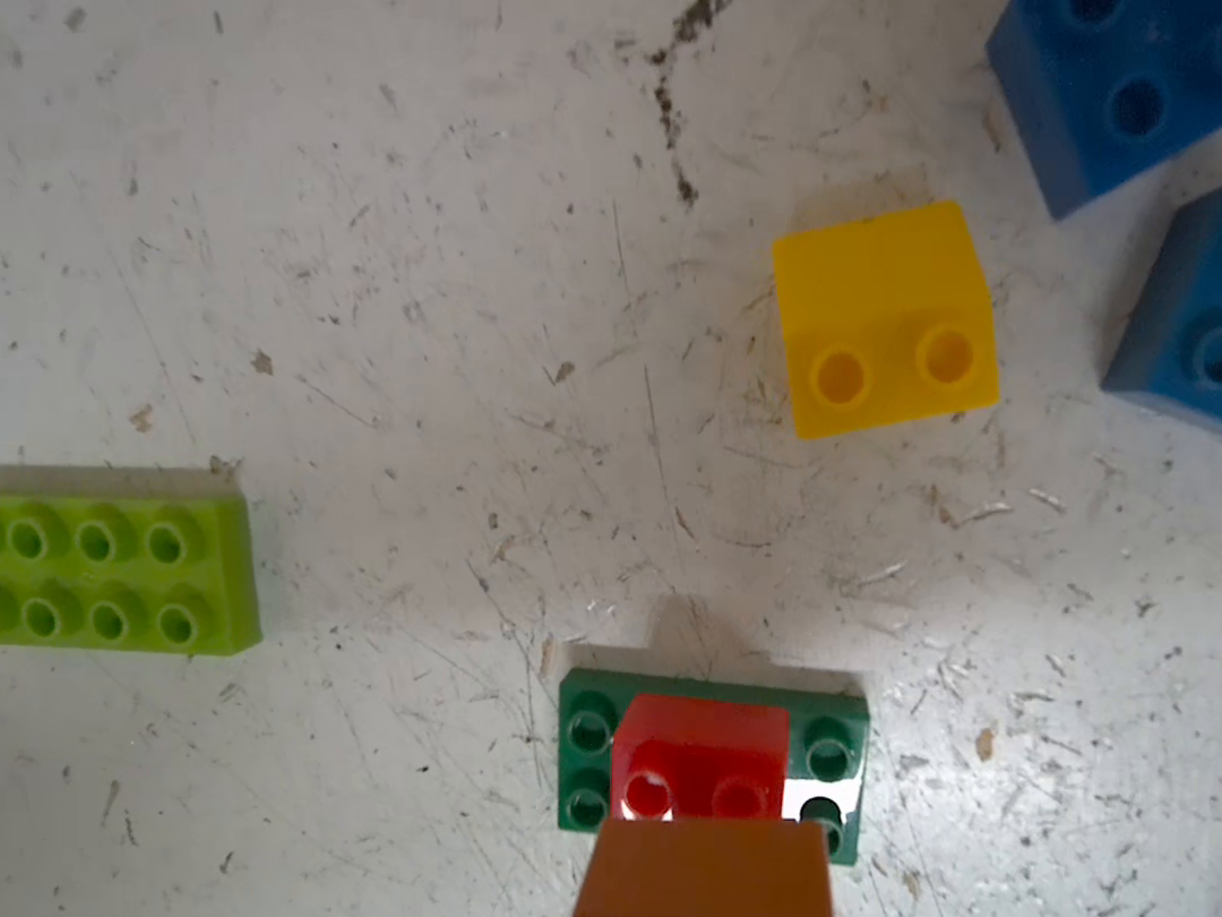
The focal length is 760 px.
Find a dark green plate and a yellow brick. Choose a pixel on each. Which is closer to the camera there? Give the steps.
Dark green plate: pixel (586, 753), depth ~ 15.8 cm
Yellow brick: pixel (887, 316), depth ~ 12.0 cm
Depths: 12.0 < 15.8
Closer: yellow brick
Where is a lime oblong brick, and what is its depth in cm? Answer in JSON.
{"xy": [102, 570], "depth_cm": 16.5}
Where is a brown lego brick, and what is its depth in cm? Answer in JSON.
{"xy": [704, 907], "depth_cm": 8.7}
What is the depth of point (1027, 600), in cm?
15.4
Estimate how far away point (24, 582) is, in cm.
16.9
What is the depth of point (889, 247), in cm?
12.6
